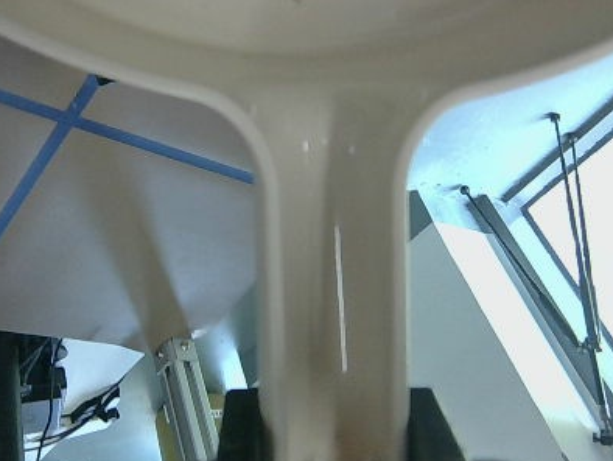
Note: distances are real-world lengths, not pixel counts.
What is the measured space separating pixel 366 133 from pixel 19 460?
0.63m

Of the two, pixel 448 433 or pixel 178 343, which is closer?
pixel 448 433

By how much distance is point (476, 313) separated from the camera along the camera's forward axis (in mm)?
1681

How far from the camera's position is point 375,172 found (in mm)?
143

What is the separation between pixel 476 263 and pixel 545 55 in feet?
5.52

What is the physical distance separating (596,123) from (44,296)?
156.2cm

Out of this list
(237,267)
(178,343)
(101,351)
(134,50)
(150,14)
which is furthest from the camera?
(101,351)

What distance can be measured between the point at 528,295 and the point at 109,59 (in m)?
1.80

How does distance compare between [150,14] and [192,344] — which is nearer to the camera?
[150,14]

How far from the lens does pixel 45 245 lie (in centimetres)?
54.5

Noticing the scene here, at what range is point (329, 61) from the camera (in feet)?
0.59

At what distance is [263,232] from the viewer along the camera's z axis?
0.470 feet

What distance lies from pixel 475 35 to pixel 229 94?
0.07 m

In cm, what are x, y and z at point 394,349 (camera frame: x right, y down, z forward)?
(1.7, 2.2, 13.7)

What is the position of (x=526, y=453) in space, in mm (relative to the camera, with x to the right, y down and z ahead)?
(458, 465, 1519)

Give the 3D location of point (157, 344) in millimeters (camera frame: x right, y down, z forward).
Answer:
(-144, 111, 697)

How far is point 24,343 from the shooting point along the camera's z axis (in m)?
0.72

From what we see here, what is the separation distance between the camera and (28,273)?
562 mm

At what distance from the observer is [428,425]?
5.31 inches

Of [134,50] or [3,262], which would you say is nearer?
[134,50]

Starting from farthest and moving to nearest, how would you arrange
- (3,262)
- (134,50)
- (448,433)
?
(3,262) → (134,50) → (448,433)

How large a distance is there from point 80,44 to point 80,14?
0.090 feet

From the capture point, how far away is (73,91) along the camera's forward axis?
449 mm
